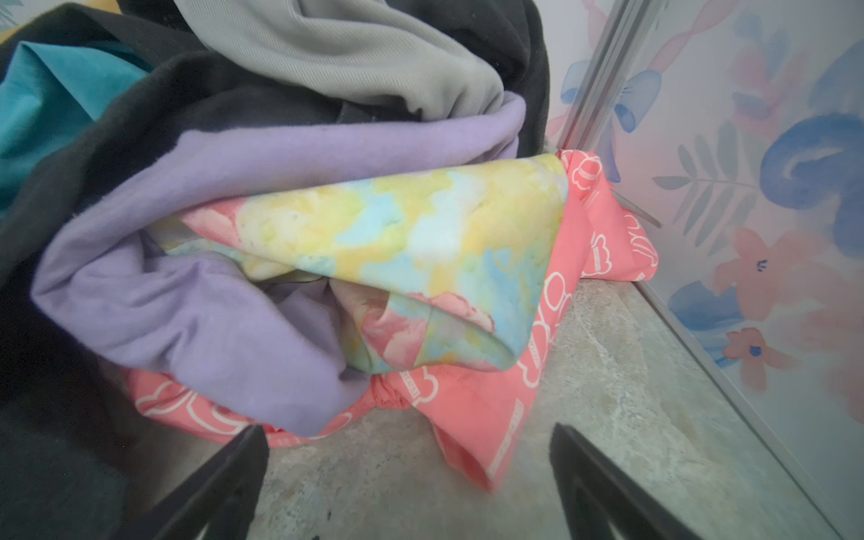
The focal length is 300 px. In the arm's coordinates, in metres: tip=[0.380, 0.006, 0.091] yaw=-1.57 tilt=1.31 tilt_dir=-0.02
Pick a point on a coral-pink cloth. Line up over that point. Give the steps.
Coral-pink cloth: at (475, 406)
Where the gripper would land: (390, 510)
Error right in the picture ~ 0.038 m
Error up in the picture ~ 0.032 m
Picture right, in the arm's axes = (cos(yaw), sin(yaw)) = (cos(-1.57), sin(-1.57)) = (0.001, -1.000)
Picture up, in the arm's axes = (-sin(yaw), cos(yaw)) = (1.000, 0.001)
Move = error right * picture right + error up * picture up = 0.038 * (0.001, -1.000) + 0.032 * (1.000, 0.001) = (0.032, -0.038) m
Target = tip + move = (0.380, 0.006) + (0.032, -0.038) = (0.412, -0.032) m
Distance to move = sqrt(0.032**2 + (-0.038)**2) = 0.050 m
Lined up before moving (within 0.02 m)? 0.050 >= 0.02, so no
